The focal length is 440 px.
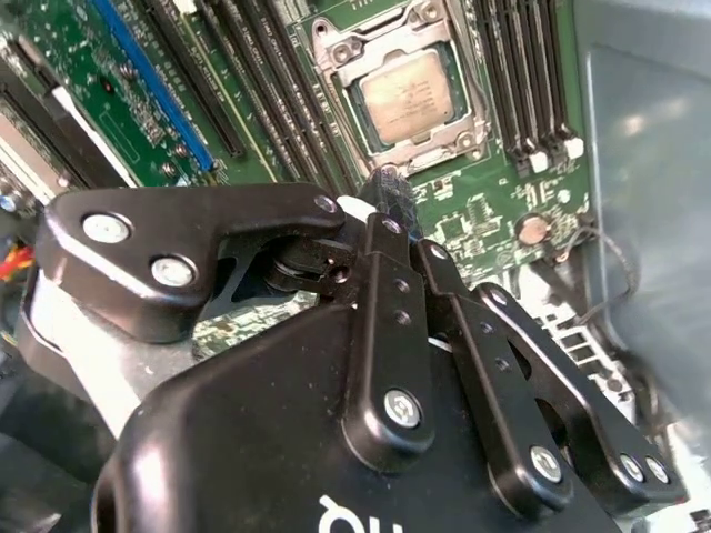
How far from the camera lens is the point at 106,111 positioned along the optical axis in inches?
6.81

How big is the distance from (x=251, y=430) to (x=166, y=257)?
0.035m

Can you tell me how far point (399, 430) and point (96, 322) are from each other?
5.2 cm

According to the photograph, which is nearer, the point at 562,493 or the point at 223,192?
the point at 562,493

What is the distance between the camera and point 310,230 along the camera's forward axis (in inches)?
4.41

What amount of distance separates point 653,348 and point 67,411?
13.77 inches

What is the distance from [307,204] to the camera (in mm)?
115

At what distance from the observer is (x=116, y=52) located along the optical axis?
0.646ft

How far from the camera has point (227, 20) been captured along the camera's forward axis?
0.208 metres

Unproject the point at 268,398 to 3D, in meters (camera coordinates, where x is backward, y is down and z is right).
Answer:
(-0.067, 0.020, -0.013)

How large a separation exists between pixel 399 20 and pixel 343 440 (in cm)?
20.9

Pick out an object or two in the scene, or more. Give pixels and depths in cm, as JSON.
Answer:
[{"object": "cpu", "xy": [410, 97], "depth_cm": 23.2}]

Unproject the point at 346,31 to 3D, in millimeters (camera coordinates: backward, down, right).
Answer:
(-217, -116, -3)

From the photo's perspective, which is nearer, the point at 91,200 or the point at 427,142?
the point at 91,200

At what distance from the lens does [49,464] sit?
20.8cm

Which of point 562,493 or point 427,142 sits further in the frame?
point 427,142

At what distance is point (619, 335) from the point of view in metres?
0.339

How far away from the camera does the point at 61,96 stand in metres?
0.163
